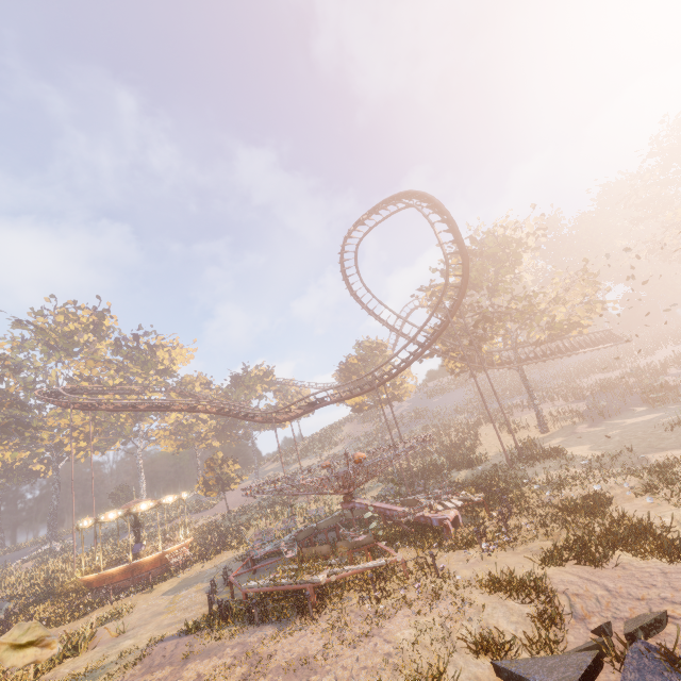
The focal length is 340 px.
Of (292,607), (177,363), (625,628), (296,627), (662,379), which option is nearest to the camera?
(625,628)

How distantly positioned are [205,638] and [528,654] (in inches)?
377

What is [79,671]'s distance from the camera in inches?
448

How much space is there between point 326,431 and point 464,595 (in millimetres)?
68537

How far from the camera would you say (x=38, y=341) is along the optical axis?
195ft

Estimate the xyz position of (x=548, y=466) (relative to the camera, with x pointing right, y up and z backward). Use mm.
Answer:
(11703, -7094, -19156)

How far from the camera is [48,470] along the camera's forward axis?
66250mm

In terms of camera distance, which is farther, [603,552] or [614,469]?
[614,469]

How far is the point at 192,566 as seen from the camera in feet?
80.2

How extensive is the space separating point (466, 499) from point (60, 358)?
2939 inches

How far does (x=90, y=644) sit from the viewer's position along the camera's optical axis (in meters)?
13.8

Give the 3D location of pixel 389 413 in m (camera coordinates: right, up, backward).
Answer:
(10.51, -15.48, -72.31)

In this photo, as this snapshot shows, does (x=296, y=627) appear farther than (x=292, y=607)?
No

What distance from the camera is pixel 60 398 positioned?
127 ft

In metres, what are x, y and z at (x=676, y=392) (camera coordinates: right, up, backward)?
(26.30, -4.04, -26.67)

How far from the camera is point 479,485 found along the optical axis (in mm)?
19094

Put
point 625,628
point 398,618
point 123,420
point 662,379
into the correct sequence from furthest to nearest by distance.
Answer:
point 123,420 → point 662,379 → point 398,618 → point 625,628

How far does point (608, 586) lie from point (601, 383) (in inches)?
1514

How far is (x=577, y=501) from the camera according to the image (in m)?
13.0

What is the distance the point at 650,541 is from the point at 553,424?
26558 millimetres

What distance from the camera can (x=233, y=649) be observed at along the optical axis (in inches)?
378

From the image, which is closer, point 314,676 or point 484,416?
point 314,676

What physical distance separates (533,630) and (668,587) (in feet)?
10.4
